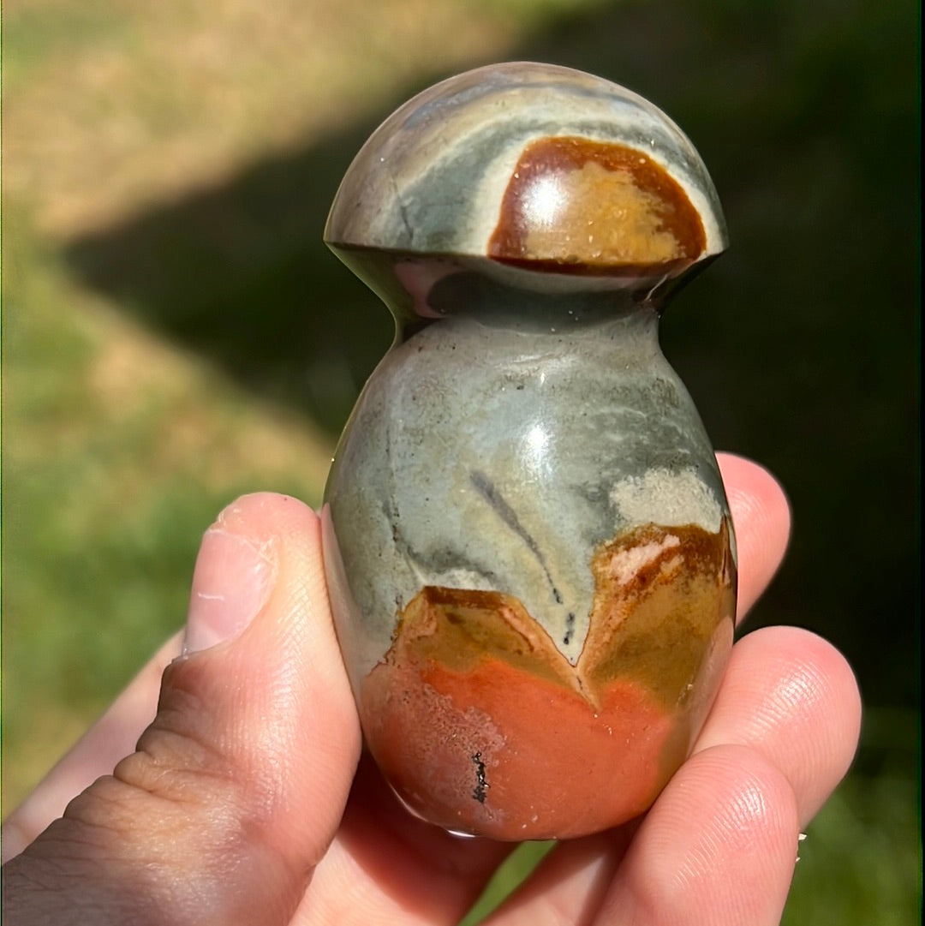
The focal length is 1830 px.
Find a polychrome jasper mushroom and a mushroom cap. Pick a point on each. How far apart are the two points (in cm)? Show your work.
Polychrome jasper mushroom: at (528, 457), depth ≈ 17.5 cm
Mushroom cap: at (533, 179), depth ≈ 17.2 cm
Difference across the image ≈ 2.6 cm
Depth difference = 17.5 − 17.2 = 0.3 cm
Straight-line distance = √(difference across the image² + depth difference²) = √(2.6² + 0.3²) = 2.6 cm
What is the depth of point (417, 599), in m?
0.178
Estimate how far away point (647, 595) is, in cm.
17.8
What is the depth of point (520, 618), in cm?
17.6
